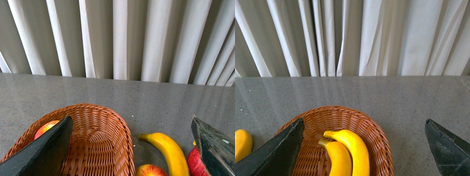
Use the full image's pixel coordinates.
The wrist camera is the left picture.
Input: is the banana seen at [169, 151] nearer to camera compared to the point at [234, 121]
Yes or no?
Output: yes
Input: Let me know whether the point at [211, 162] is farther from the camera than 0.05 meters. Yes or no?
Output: yes
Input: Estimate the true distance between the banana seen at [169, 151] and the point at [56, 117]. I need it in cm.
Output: 28.8 centimeters
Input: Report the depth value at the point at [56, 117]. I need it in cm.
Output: 38.0 centimeters
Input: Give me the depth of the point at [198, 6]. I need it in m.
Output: 0.497 meters
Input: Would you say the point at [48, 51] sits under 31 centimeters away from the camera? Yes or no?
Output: no
